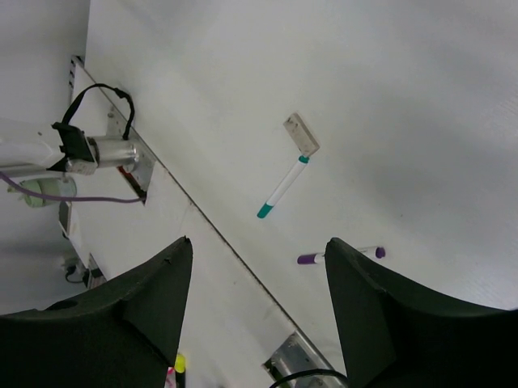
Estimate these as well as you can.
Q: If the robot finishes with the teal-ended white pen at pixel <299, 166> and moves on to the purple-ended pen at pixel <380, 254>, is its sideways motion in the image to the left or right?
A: right
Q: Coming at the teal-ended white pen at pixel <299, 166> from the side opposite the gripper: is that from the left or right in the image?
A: right
